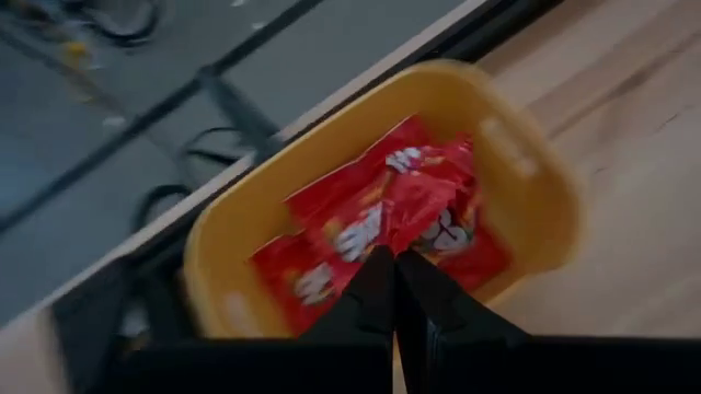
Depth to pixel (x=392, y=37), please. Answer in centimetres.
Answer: In camera coordinates, pixel (x=392, y=37) has a depth of 121.6 centimetres.
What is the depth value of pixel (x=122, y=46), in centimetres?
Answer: The estimated depth of pixel (x=122, y=46) from the camera is 153.3 centimetres.
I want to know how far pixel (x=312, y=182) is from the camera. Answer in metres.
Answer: The range from the camera to pixel (x=312, y=182) is 0.186 metres.
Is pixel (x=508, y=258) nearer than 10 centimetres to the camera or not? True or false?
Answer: False.
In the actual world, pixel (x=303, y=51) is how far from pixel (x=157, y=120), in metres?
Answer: Measured in 3D, the distance from pixel (x=303, y=51) to pixel (x=157, y=120) is 0.632 metres.
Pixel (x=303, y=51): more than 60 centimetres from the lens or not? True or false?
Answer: True.
